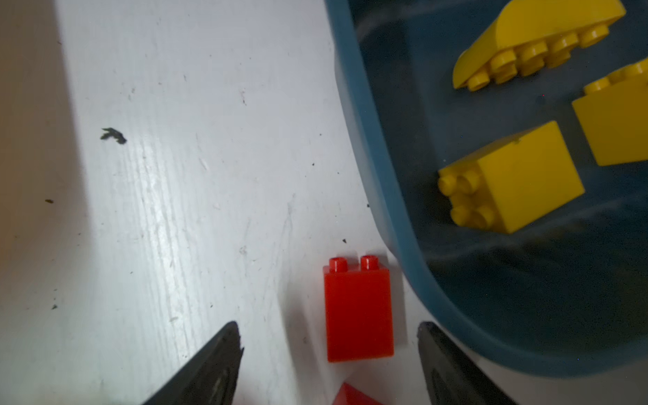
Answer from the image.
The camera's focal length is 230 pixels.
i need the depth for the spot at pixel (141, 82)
12.5 cm

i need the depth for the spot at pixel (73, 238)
11.9 cm

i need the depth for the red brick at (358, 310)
11.6 cm

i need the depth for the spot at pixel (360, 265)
12.3 cm

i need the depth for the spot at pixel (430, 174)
13.0 cm

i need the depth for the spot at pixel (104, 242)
12.0 cm

